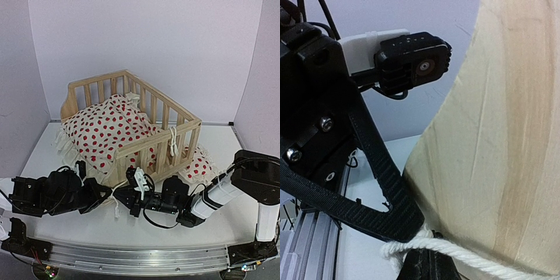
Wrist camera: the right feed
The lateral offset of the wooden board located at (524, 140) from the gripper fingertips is 2.3 centimeters right.
